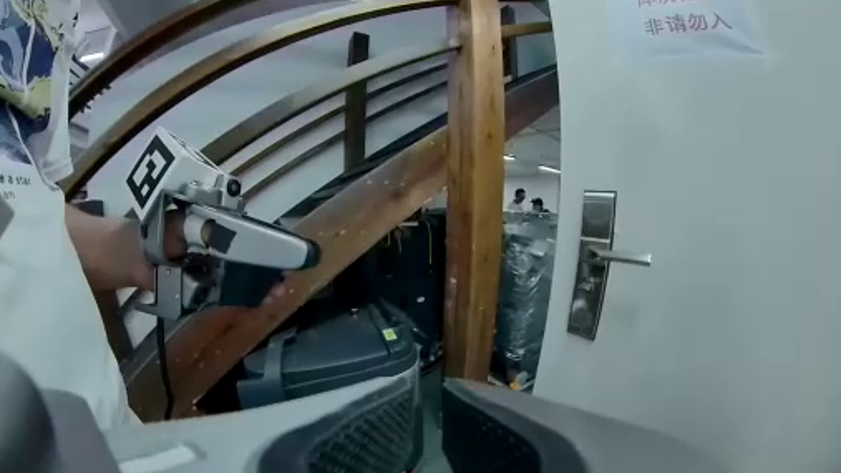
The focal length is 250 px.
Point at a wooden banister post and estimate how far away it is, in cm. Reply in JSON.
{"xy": [476, 72], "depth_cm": 72.3}
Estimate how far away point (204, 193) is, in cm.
17.2
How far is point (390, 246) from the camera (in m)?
1.292
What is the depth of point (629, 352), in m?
0.427
